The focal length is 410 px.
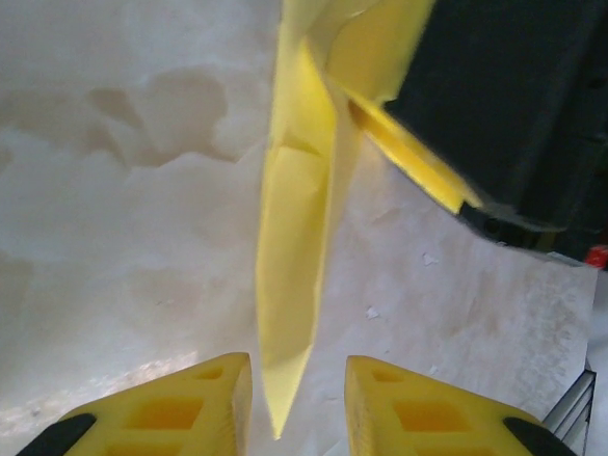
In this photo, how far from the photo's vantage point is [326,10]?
5.92 inches

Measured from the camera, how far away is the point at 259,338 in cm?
14.9

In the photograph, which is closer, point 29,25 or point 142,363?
point 29,25

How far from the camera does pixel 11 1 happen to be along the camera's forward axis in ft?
0.285

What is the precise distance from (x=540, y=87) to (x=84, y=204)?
0.357 ft

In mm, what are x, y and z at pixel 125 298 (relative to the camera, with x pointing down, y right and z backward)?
(20, -50, -113)

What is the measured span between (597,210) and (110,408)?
0.388 ft

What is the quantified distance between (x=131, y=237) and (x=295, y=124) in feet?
0.229

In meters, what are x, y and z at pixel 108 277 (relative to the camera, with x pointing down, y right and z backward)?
(0.014, -0.053, -0.109)

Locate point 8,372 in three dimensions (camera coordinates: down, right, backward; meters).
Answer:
(0.035, -0.071, -0.096)

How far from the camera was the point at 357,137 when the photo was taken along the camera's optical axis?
6.78 inches

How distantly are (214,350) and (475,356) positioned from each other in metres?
0.223

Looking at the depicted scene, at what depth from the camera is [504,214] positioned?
0.311 ft

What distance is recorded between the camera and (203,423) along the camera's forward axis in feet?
0.203

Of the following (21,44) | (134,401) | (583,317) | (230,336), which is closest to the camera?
(134,401)

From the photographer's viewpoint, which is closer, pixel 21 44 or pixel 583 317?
pixel 21 44

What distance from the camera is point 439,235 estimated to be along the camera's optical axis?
232 mm

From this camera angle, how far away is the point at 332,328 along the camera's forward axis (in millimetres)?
177

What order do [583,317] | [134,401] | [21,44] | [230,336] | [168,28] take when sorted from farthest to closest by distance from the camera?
1. [583,317]
2. [230,336]
3. [168,28]
4. [21,44]
5. [134,401]

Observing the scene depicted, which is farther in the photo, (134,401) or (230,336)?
(230,336)

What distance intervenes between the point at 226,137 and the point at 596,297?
2.134 feet

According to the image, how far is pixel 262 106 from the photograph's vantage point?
13.7 centimetres

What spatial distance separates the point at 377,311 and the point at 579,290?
40.8 centimetres
